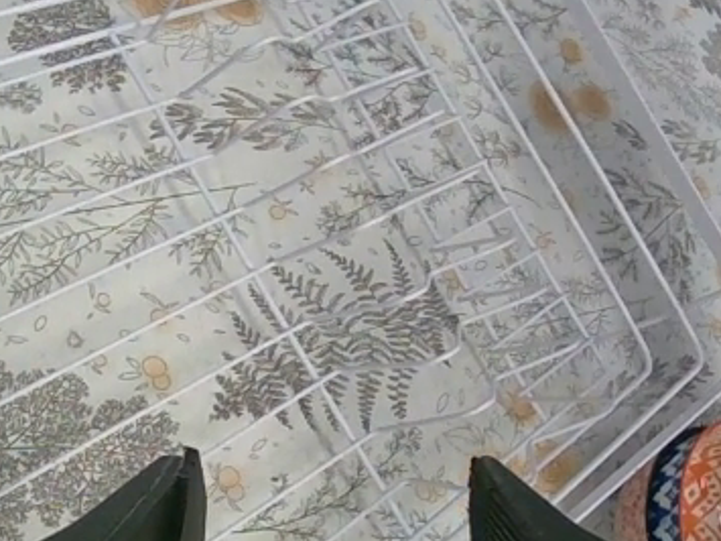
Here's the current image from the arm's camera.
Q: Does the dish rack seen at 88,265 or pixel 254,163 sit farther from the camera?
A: pixel 254,163
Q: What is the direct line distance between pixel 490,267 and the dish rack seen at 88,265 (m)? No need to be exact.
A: ~0.23m
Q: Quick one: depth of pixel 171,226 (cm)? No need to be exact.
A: ~42cm
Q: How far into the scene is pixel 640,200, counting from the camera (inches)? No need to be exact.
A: ~24in
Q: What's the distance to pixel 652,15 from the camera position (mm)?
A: ~685mm
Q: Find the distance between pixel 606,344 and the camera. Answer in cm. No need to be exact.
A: ~54cm
